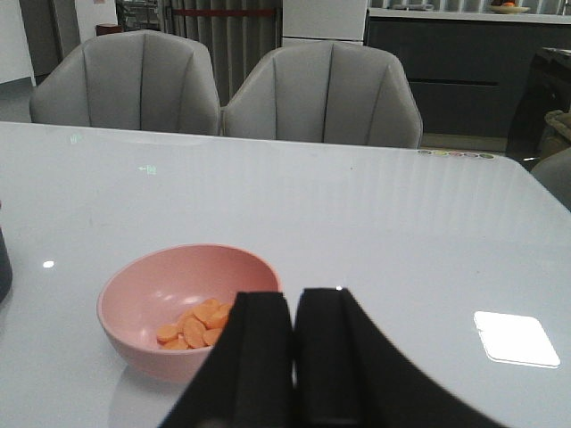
Looking at this photo, would you say the bowl at (x=152, y=284) is nearer to the camera than point (x=68, y=122)?
yep

I want to know how far point (x=113, y=105) is from the camera. (Unit: inches)
46.8 inches

Can you tell me whether point (x=311, y=85) or point (x=521, y=316) is closer to the camera?
point (x=521, y=316)

What distance separates point (x=291, y=146) from the camera, in inches?
34.0 inches

does the camera sit more than 20 inches from point (x=283, y=213)
yep

Tell me how far it is between point (x=283, y=213) and the bowl at (x=152, y=284). (Unit: inches)
9.9 inches

